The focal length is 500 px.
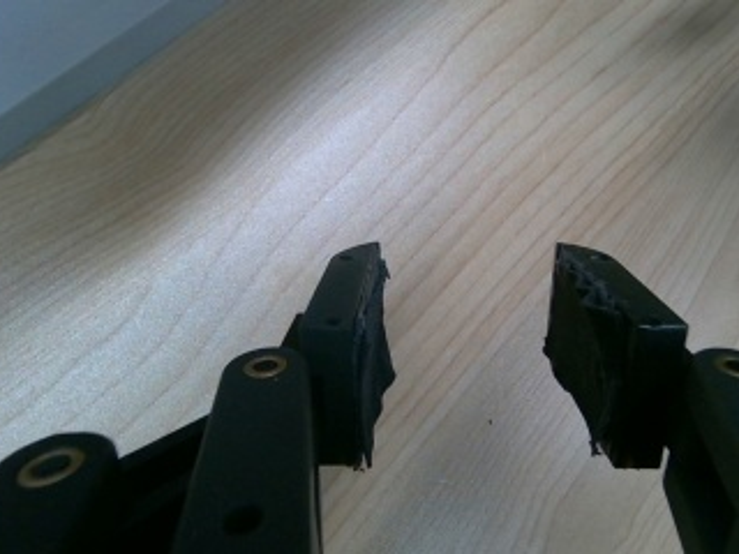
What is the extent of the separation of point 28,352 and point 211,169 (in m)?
0.06

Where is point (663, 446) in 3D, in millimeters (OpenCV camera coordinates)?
(46, 27, 74)

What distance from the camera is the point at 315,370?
77 millimetres

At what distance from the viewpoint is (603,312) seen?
78 mm

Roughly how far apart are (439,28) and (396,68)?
0.02 meters

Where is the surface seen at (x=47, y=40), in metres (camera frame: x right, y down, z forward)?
(-0.079, -0.058, 0.131)

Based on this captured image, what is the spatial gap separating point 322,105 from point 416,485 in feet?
0.36

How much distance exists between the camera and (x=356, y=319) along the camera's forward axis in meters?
0.08

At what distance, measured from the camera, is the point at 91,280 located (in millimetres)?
128

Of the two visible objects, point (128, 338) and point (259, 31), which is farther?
point (259, 31)

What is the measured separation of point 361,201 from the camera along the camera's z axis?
144mm

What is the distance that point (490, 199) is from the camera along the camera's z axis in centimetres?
15.2

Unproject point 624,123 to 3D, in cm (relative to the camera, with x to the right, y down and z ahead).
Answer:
(8.9, -5.4, 16.7)

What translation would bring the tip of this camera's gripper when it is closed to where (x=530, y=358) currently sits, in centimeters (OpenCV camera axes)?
(2.6, 2.2, 3.3)

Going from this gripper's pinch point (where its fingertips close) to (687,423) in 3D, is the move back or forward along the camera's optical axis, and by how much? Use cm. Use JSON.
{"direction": "back", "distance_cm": 4.2}

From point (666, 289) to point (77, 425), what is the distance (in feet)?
0.56

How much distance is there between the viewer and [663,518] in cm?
13.9

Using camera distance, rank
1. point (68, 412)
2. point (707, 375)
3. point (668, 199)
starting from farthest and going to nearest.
point (668, 199) > point (68, 412) > point (707, 375)

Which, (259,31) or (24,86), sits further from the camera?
(259,31)

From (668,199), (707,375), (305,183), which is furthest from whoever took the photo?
(668,199)

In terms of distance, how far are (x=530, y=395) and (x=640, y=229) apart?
0.07m

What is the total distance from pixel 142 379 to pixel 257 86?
8.5 centimetres

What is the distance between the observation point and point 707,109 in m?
0.18

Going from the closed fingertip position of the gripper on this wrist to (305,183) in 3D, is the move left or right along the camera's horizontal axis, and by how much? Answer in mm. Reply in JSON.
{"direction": "left", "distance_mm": 38}

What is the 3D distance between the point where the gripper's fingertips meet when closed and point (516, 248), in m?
0.05

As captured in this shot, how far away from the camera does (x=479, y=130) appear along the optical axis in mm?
156

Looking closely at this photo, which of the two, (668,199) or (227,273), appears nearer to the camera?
(227,273)
